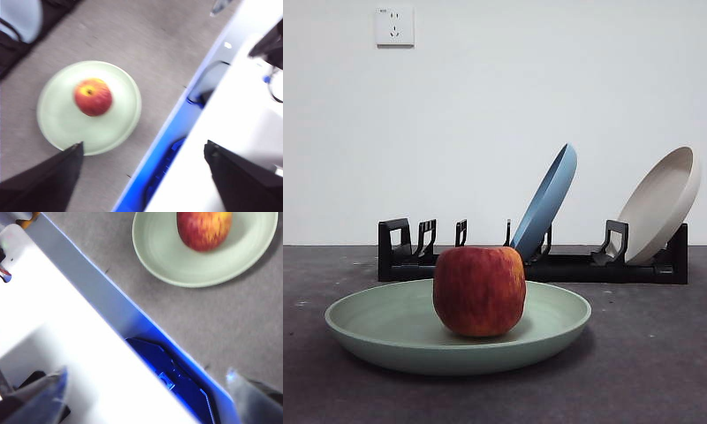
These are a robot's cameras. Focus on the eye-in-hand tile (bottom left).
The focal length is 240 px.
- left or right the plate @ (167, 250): right
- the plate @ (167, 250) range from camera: 36.6 centimeters
